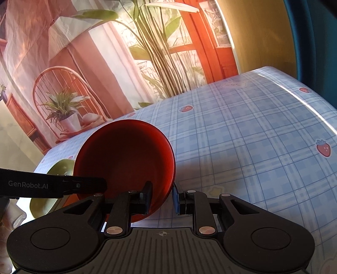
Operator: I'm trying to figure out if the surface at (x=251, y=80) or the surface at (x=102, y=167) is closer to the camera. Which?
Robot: the surface at (x=102, y=167)
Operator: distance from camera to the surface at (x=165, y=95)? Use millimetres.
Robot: 520 millimetres
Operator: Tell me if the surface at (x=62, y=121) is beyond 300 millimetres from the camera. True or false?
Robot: true
